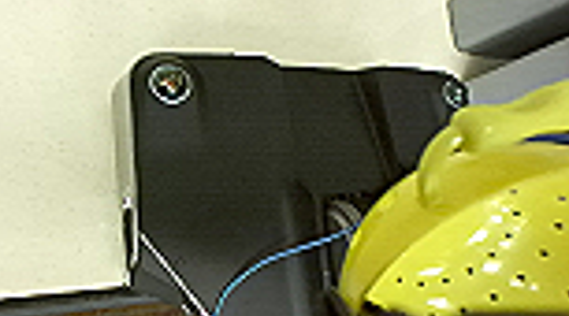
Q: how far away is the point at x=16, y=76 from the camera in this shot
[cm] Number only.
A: 64.5
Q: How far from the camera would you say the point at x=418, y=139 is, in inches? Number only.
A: 24.3
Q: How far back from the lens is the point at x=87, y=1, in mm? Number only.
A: 665
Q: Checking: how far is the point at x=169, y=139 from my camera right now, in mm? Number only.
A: 456
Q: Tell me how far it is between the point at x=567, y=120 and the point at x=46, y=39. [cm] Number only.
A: 81.0
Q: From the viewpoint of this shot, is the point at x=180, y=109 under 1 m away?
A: Yes
